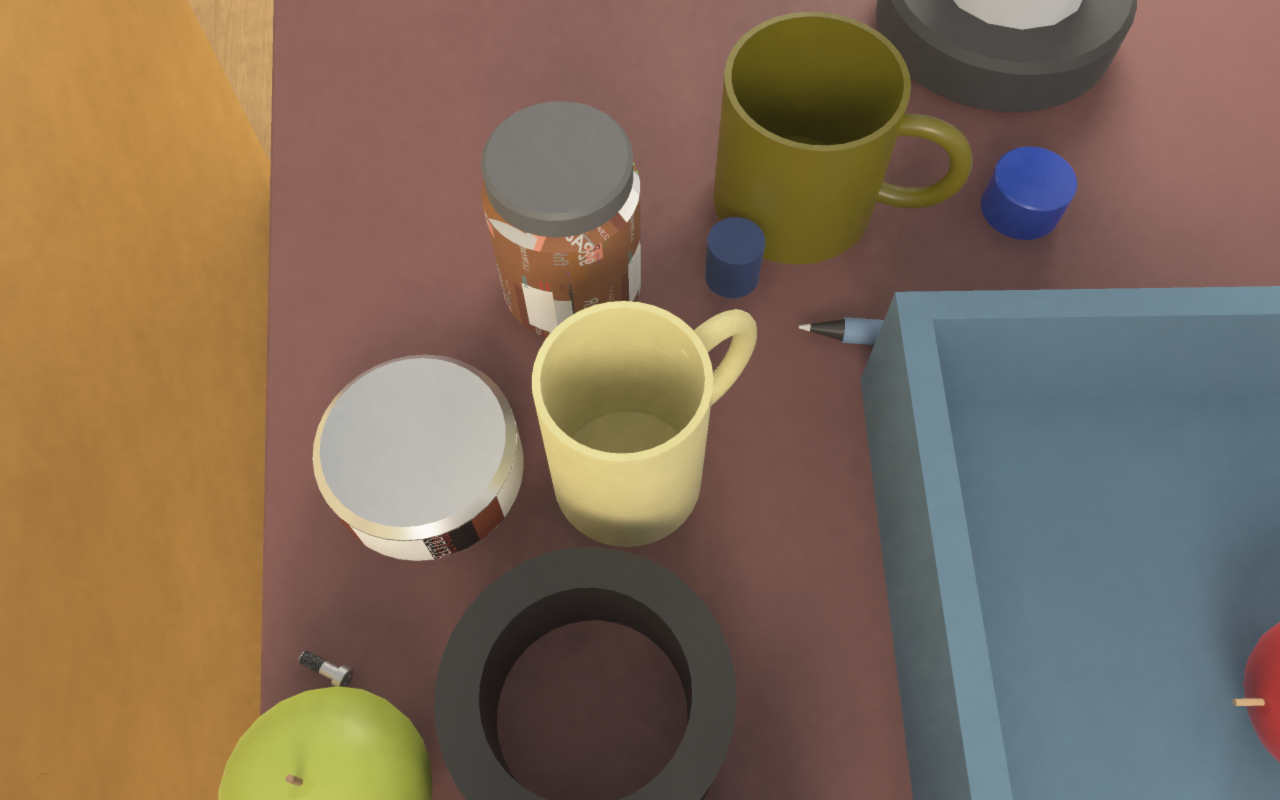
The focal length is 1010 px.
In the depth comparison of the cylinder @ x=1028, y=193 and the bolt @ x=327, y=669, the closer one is the bolt.
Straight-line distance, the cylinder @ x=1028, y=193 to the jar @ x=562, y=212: 237 millimeters.
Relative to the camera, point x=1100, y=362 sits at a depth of 431 millimeters.
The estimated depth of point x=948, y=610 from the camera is 345 millimeters.
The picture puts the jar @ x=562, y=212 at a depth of 395 millimeters.
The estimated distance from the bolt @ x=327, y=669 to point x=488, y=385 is 132 millimeters.
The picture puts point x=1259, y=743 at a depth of 393 millimeters.
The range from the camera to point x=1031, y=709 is 400 millimeters.
